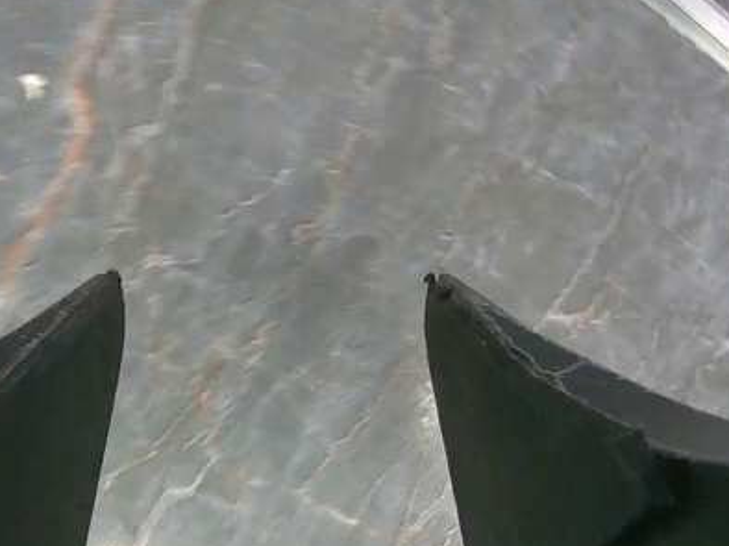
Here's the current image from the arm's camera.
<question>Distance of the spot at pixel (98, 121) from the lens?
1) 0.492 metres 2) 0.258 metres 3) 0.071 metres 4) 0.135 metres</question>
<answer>2)</answer>
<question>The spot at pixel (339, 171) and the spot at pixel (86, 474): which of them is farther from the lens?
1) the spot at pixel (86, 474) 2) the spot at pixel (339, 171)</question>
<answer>2)</answer>
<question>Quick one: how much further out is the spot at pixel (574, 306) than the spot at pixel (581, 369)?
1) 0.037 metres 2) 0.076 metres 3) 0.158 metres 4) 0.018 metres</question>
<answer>3)</answer>
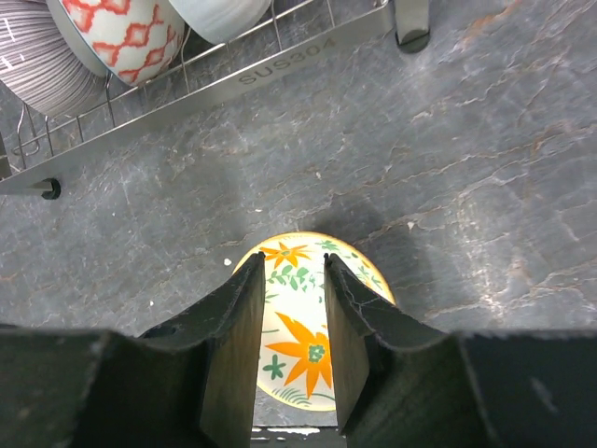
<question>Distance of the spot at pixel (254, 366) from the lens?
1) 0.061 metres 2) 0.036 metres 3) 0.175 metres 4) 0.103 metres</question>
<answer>4)</answer>
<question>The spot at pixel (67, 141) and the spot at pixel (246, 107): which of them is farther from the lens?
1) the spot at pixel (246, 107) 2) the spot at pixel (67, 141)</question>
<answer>2)</answer>
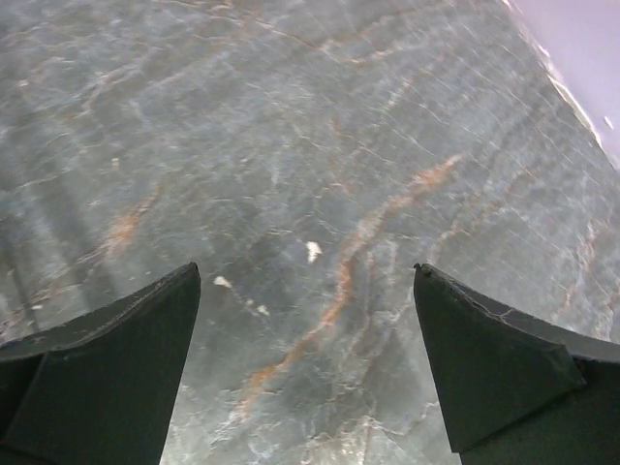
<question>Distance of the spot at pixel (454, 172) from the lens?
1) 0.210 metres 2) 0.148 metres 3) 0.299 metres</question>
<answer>1)</answer>
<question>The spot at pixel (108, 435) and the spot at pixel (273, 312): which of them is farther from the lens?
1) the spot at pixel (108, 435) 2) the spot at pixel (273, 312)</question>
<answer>2)</answer>
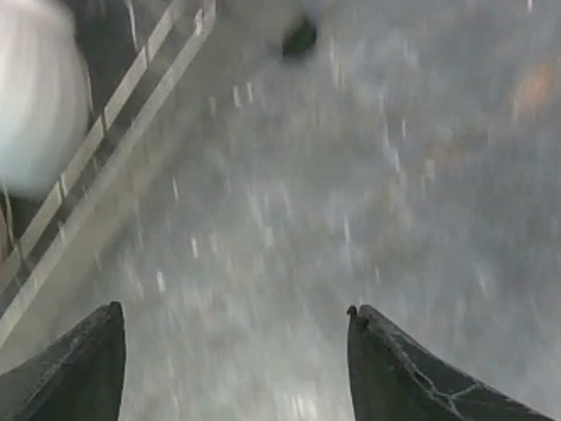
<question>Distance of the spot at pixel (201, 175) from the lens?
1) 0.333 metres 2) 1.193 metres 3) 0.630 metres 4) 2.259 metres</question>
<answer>1)</answer>
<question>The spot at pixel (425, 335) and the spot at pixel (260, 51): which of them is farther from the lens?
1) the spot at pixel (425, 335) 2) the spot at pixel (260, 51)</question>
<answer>2)</answer>
